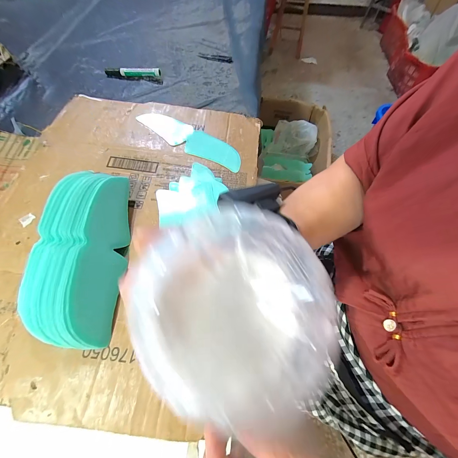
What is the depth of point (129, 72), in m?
0.519
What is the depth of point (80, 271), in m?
0.263
